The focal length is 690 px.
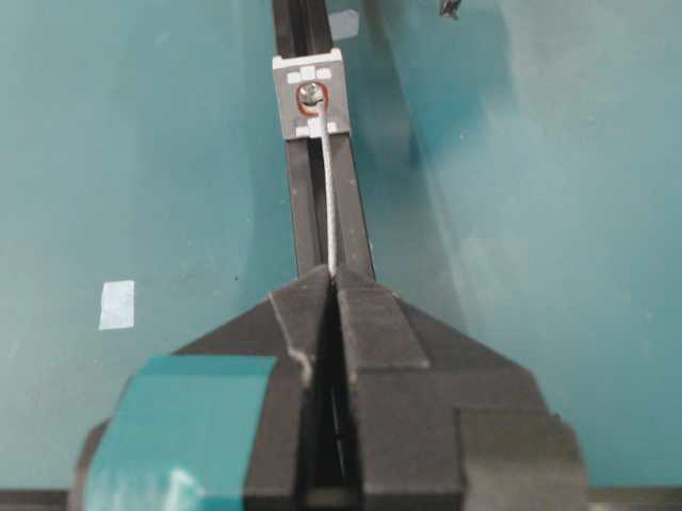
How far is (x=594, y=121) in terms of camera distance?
0.811 ft

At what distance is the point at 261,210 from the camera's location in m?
0.229

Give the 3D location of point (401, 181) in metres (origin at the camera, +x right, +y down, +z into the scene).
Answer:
(0.022, -0.028, 0.236)

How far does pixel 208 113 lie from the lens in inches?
9.97

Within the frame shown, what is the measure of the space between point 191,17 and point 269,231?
0.114 m

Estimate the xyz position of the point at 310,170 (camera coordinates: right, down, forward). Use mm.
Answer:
(-7, -26, 193)

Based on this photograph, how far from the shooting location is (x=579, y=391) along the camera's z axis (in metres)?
0.193

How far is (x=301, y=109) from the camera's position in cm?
19.0

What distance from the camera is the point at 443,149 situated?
0.242 m

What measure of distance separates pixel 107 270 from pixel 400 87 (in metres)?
0.125

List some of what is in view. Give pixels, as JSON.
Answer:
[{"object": "wire", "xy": [328, 213]}]

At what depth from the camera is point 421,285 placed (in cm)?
21.4

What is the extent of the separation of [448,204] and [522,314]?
0.045 m

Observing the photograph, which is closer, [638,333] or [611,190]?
[638,333]

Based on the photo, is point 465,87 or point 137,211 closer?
point 137,211

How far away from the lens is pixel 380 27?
0.913ft

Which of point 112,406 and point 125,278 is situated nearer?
point 112,406

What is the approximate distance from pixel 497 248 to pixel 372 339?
132mm
